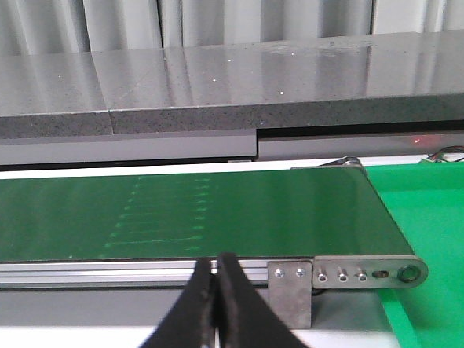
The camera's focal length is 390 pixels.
Prompt: the bare metal bracket located at column 289, row 276 less than 3 inches from the end effector fingertips
A) No
B) Yes
Response: A

